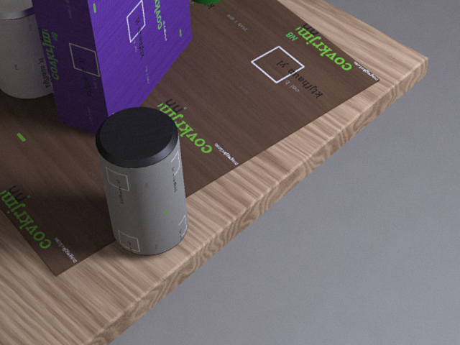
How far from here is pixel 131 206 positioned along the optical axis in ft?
2.699

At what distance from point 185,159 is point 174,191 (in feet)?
0.404

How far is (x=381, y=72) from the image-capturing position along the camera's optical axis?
1019 mm

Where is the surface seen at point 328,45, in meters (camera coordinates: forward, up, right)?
(1.045, 0.130, 0.101)

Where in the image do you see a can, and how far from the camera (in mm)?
[143,180], 798 mm

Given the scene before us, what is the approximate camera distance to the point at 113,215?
0.851 m

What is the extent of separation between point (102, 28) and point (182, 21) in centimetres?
15.9

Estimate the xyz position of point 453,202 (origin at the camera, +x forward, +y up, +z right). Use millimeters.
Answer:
(1752, -51, 384)

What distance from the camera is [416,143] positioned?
184.6cm

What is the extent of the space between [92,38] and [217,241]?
20.7 centimetres

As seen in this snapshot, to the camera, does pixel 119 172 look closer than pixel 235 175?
Yes

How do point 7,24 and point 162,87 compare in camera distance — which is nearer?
point 7,24

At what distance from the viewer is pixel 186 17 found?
40.47 inches

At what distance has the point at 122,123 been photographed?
81.2 centimetres

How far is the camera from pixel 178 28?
1019 mm

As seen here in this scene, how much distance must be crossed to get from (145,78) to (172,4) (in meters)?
0.076

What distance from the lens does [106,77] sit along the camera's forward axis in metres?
0.914

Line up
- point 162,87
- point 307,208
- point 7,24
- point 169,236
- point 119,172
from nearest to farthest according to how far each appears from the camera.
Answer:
point 119,172
point 169,236
point 7,24
point 162,87
point 307,208
